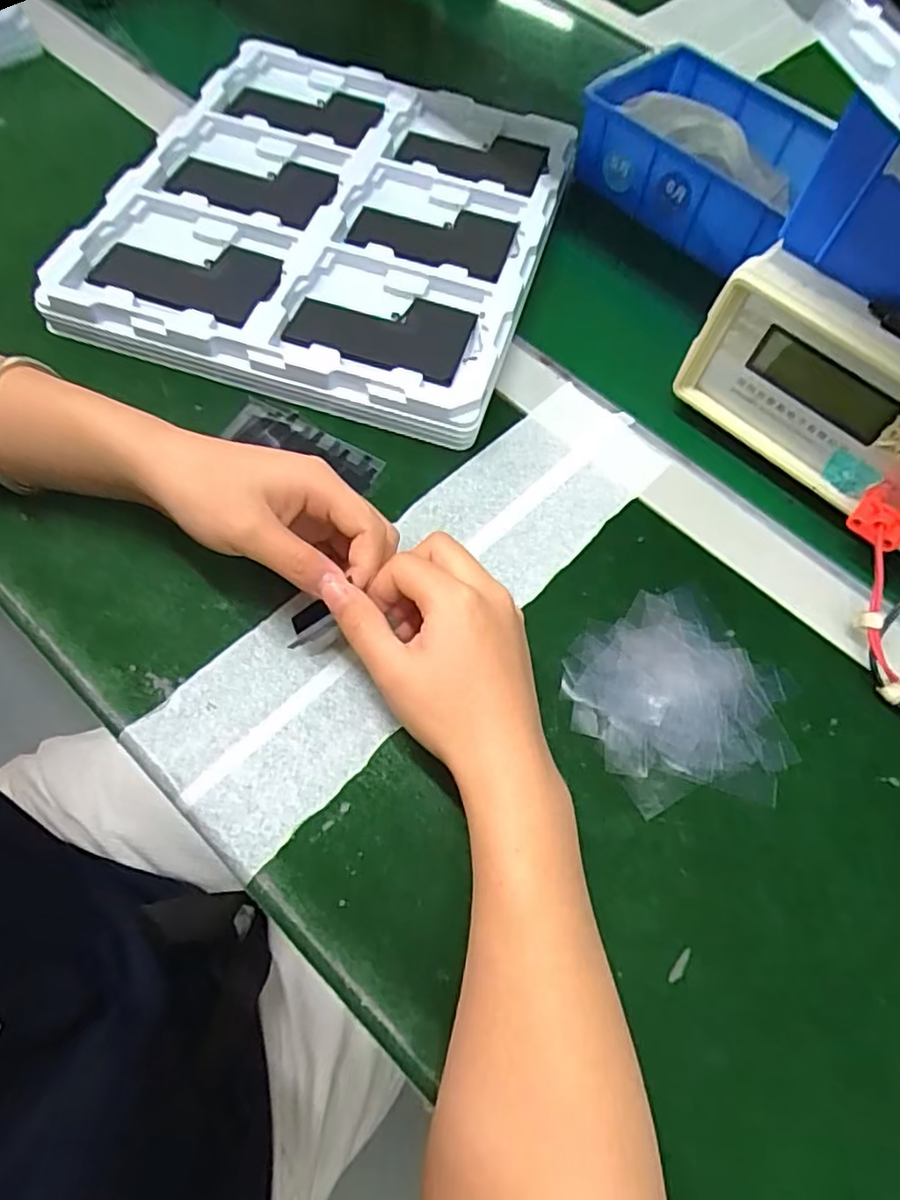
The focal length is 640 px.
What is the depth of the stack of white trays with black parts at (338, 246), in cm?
46.9
